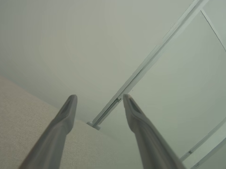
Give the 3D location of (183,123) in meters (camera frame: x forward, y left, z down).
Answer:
(1.026, -0.590, 0.329)

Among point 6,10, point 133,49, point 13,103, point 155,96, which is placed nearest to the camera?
point 13,103

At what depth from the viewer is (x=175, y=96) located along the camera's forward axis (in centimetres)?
90.1

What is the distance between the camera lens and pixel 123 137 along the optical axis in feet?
3.066

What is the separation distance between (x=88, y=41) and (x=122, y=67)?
254mm

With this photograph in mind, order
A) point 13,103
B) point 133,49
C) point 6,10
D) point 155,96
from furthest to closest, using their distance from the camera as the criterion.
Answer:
1. point 155,96
2. point 133,49
3. point 6,10
4. point 13,103

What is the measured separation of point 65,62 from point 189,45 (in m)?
0.782

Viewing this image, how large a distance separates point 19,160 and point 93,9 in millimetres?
651

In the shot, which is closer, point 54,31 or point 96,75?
point 54,31

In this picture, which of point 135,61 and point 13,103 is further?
point 135,61

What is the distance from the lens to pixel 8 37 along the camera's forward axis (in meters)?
0.494

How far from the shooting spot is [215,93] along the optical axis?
38.84 inches

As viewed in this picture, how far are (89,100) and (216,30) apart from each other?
3.105 ft

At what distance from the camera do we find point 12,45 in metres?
0.511

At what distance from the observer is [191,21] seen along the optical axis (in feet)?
2.371

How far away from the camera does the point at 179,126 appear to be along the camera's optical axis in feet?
3.372

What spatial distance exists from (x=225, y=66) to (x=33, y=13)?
4.307 feet

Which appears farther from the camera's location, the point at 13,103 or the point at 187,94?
the point at 187,94

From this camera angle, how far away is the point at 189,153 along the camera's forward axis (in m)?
1.180

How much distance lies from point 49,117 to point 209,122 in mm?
1320

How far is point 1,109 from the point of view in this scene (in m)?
0.254

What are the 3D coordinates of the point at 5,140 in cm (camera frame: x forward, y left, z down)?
(20.6, 21.2, 11.3)

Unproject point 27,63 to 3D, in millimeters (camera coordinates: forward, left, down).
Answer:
(560, 446, -108)
